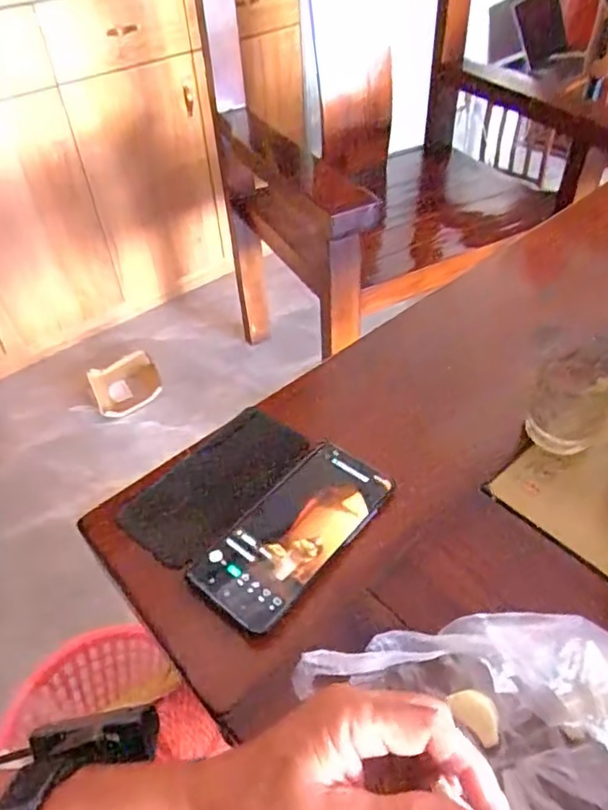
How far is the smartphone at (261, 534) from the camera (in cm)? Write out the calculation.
Opposite edges: (345, 450), (207, 601)
Physical span across the view ≈ 16.0 cm
Span in the image = √((345 - 207)² + (601 - 450)²) = 205 px
Focal length ≈ 580 px
Depth = focal length × physical span / span in the image = 580 × 16.0 / 205 = 45.3 cm
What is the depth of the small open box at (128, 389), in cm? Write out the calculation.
Opposite edges: (94, 398), (158, 373)
Physical span across the view ≈ 18.9 cm
Span in the image = √((158 - 94)² + (398 - 373)²) = 69 px
Depth = focal length × physical span / span in the image = 580 × 18.9 / 69 = 158.9 cm
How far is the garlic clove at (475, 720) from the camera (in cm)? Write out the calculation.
Opposite edges: (463, 690), (492, 748)
Physical span across the view ≈ 3.7 cm
Span in the image = √((492 - 463)² + (748 - 690)²) = 65 px
Depth = focal length × physical span / span in the image = 580 × 3.7 / 65 = 33.0 cm
